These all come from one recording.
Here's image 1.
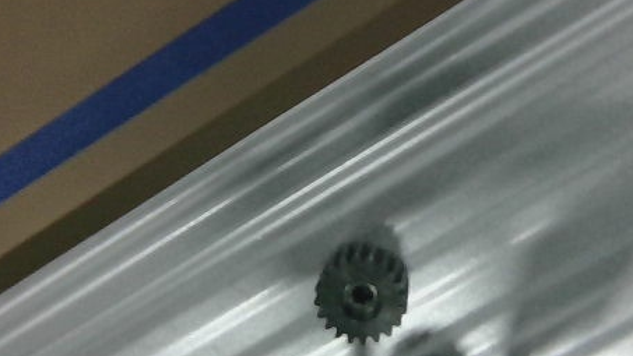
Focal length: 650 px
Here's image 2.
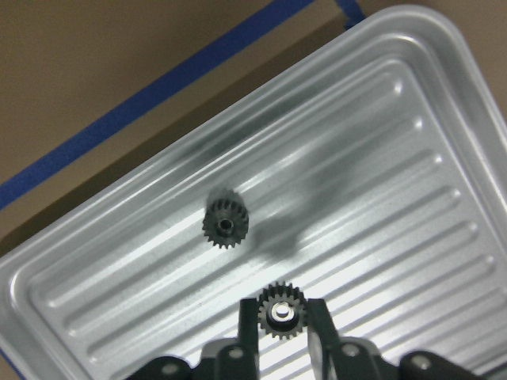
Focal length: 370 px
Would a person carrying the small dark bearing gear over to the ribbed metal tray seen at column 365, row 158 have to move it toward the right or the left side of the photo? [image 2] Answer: right
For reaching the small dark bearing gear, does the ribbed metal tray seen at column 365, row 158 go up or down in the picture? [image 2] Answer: down
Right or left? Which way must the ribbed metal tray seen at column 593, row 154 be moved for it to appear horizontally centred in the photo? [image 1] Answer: left
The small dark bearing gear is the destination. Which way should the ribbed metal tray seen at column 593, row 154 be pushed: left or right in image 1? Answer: left
